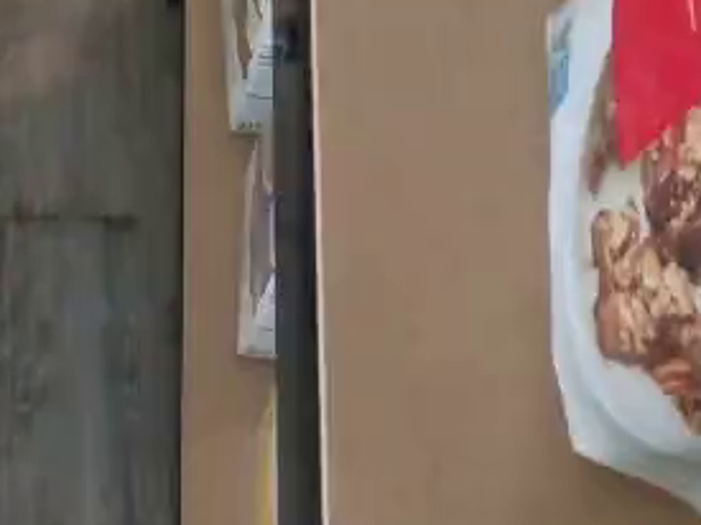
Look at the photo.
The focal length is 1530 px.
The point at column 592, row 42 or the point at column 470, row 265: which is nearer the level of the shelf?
point at column 470, row 265
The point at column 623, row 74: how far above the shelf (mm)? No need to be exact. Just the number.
48
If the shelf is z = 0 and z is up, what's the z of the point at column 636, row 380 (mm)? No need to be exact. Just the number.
31
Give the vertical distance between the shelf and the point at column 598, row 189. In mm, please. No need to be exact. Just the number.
35
